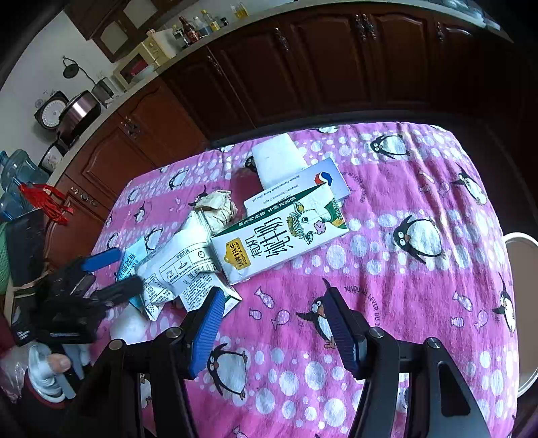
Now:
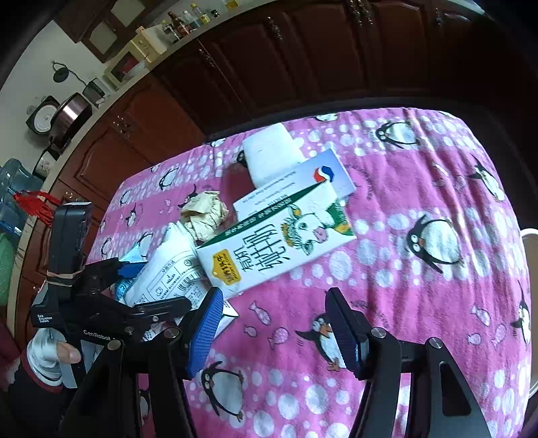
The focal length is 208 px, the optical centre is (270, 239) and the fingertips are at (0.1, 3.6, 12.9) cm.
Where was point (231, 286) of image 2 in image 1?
[241, 270]
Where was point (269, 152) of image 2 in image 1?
[275, 159]
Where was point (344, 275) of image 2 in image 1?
[339, 265]
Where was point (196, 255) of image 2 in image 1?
[210, 244]
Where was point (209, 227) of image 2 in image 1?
[220, 222]
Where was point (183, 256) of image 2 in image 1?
[197, 247]
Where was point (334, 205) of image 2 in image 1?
[331, 203]
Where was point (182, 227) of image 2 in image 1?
[202, 217]
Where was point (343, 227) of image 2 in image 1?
[339, 221]
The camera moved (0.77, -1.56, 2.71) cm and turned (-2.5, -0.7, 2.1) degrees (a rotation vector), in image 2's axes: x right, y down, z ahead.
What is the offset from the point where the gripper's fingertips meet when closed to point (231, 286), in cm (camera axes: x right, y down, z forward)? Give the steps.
Match in image 1: (241, 270)
Lens distortion: small
With the camera's turn undone = (241, 270) rotated by (2.5, 0.7, -2.1) degrees = (245, 262)
Parallax in y = 262 - 286 = -24 px
Pixels from centre = 262 - 239 = 23 px
Depth = (focal length · move down - pixels from centre · move ahead) / parallax = (208 · (-1.56) - 23 · 2.71) / (-24) = (-324.48 - 62.33) / (-24) = -386.81 / (-24) = 16.1 cm
Right of the camera ≈ -3.1 cm
Down from the camera ≈ 3.8 cm
Offset = (right, down, depth) - fingertips = (-3.1, 3.8, 16.1) - (0.1, 3.6, 12.9) = (-3.2, 0.2, 3.2) cm
Between the fingers? no
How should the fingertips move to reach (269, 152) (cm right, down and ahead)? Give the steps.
Match in image 1: (275, 159)
Lens distortion: small
With the camera's turn undone = (275, 159) rotated by (2.5, 0.7, -2.1) degrees = (274, 148)
Parallax in x = 274 - 269 = 5 px, too small to triangulate
Estimated depth ≈ 21.1 cm
Right of the camera ≈ -0.1 cm
Down from the camera ≈ -9.4 cm
Offset = (right, down, depth) - fingertips = (-0.1, -9.4, 21.1) - (0.1, 3.6, 12.9) = (-0.2, -13.0, 8.2) cm
Between the fingers? no
